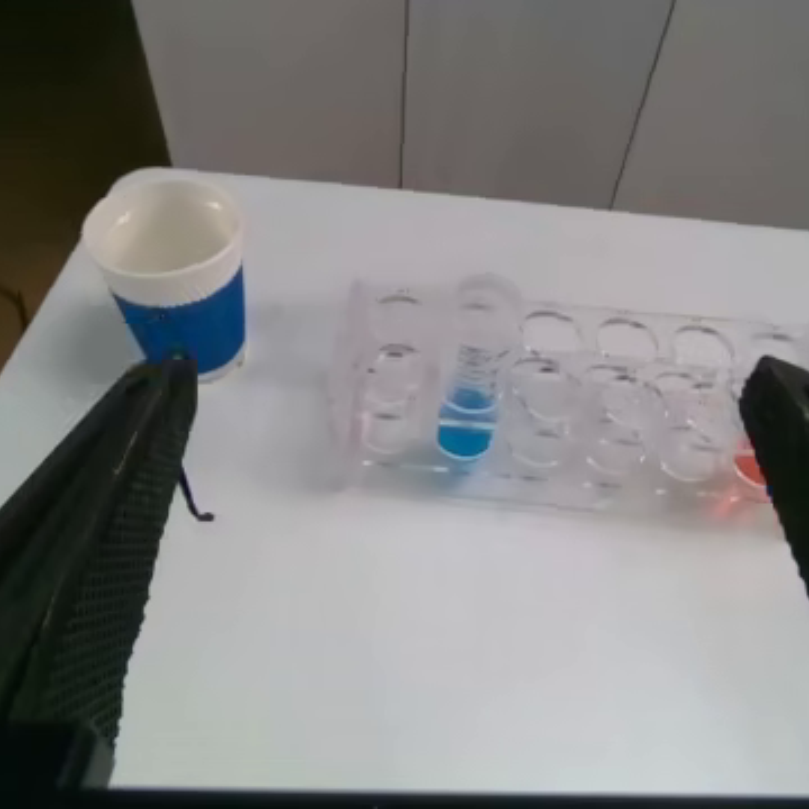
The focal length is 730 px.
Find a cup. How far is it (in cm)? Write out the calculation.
Pixel: (167, 223)
Endpoints: (105, 282), (240, 278)
Apparent size = √((240 - 105)² + (282 - 278)²) = 135 px
Actual size ≈ 6.3 cm
Distance = focal length × actual size / apparent size = 730 × 6.3 / 135 = 34.1 cm
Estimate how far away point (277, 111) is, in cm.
117.0
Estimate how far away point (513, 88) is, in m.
1.182
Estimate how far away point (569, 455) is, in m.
0.345
